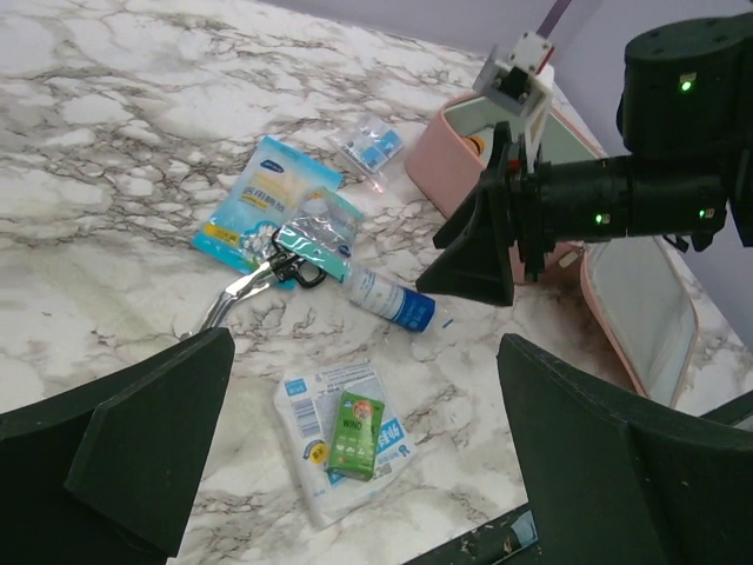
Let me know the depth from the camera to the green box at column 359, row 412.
34.9 centimeters
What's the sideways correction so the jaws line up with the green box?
Left: 0.9 centimeters
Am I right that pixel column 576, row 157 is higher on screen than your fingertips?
Yes
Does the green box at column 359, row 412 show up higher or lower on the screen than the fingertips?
Lower
